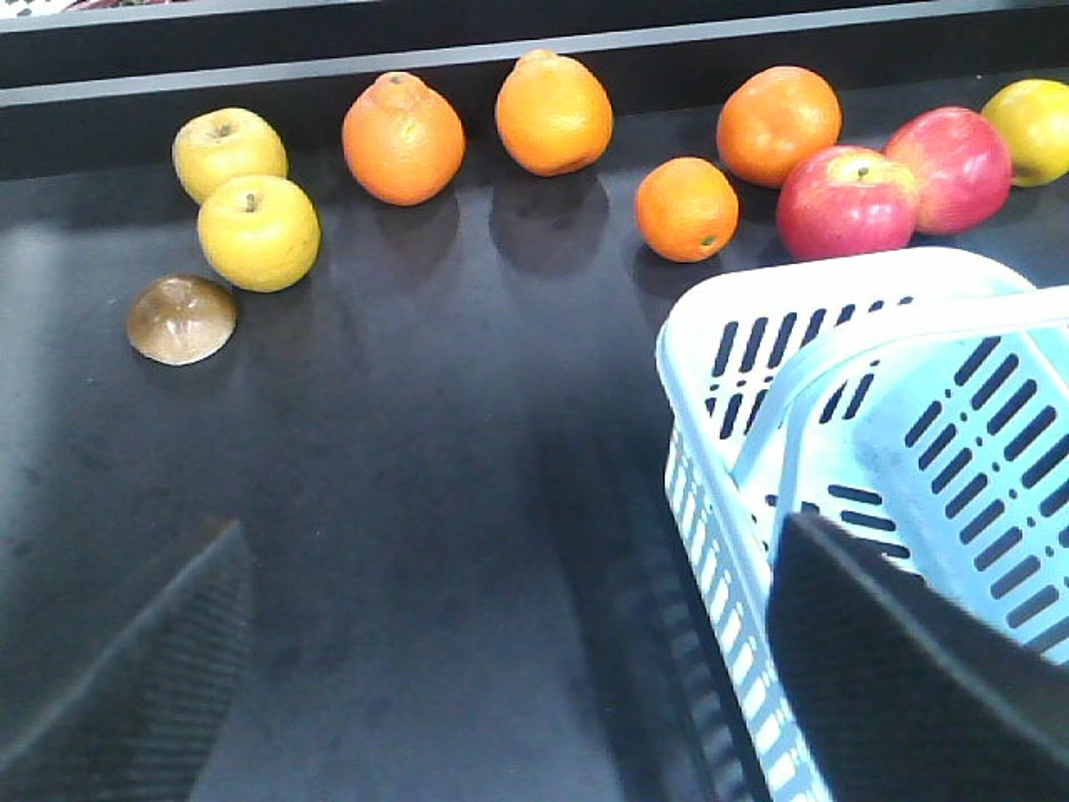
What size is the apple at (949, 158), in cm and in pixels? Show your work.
Physical span ≈ 8.9 cm
Endpoints: (929, 110), (977, 222)
Apparent span = √((977 - 929)² + (222 - 110)²) = 122 px
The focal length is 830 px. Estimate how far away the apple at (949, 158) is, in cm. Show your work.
Distance = focal length × physical span / apparent span = 830 × 8.9 / 122 = 60.5 cm
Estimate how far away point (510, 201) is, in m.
0.678
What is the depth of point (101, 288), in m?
0.608
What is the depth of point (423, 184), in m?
0.636
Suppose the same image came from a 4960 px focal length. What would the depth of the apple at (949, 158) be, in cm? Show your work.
Distance = focal length × physical span / apparent span = 4960 × 8.9 / 122 = 361.8 cm
